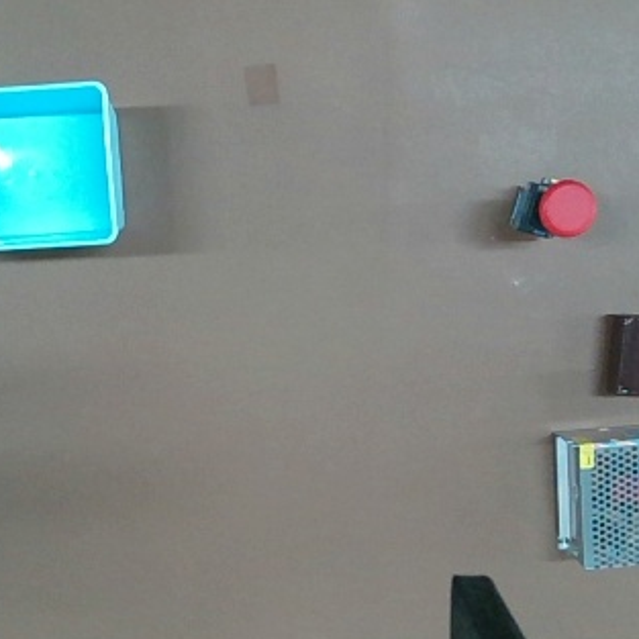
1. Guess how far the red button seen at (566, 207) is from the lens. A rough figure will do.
528 mm
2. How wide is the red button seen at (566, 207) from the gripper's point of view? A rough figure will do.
39 mm
